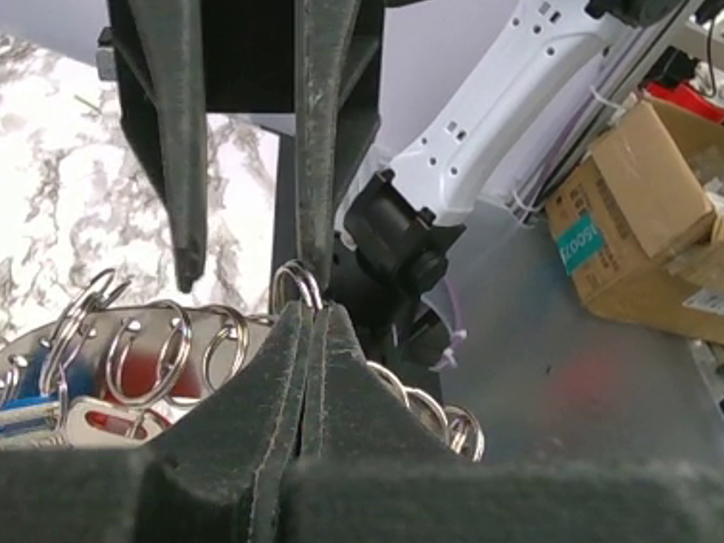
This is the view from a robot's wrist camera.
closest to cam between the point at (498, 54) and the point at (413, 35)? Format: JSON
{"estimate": "point at (498, 54)"}

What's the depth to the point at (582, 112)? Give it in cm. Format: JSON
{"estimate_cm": 87.1}

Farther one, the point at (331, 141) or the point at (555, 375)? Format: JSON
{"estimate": "point at (555, 375)"}

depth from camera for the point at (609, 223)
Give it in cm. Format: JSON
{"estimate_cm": 85.0}

